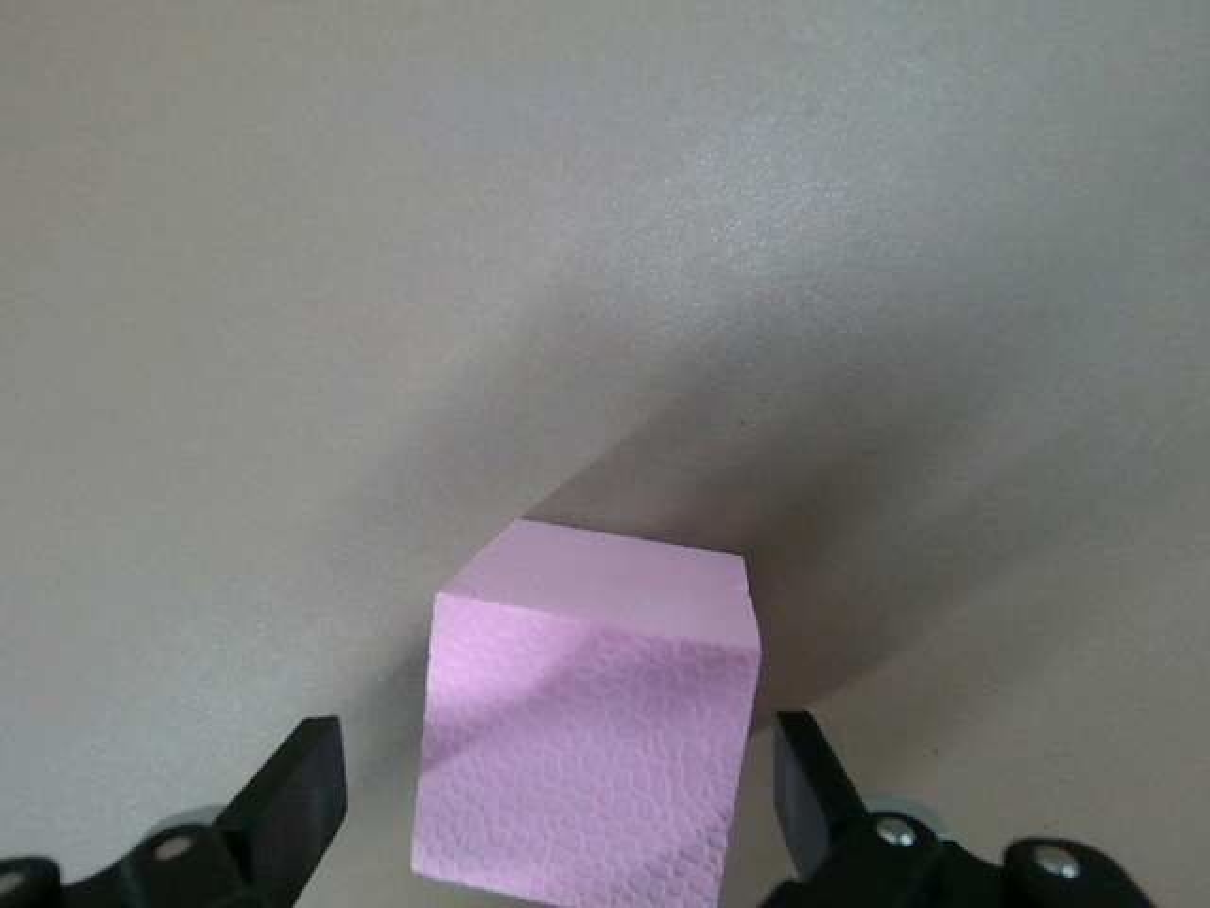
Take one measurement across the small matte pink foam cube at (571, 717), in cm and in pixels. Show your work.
Actual size ≈ 6.0 cm
Edge pixels: (428, 694), (743, 746)
Size in pixels = √((743 − 428)² + (746 − 694)²) = 319 px
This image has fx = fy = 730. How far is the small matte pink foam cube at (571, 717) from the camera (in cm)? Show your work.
Depth = focal length × actual size / size in pixels = 730 × 6.0 / 319 = 13.7 cm
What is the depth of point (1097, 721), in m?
0.184
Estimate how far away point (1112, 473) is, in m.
0.174
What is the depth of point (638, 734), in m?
0.137
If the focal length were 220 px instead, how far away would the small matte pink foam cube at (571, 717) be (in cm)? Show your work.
Depth = focal length × actual size / size in pixels = 220 × 6.0 / 319 = 4.1 cm
